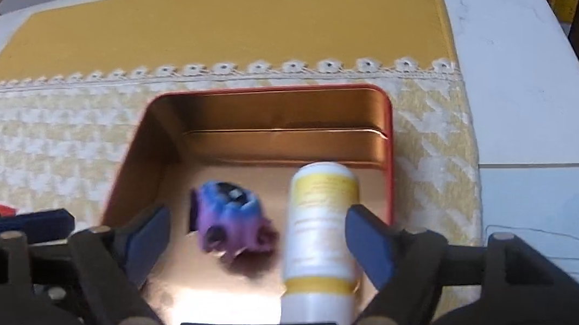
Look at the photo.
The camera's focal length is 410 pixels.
To keep the white-lidded jar from colliding with the purple toy, which sideways direction in the image should it not be moved, right or left?
Left.
The gripper is over the white-lidded jar and must go to the purple toy. Which way across the image should it move, left or right?
Left.
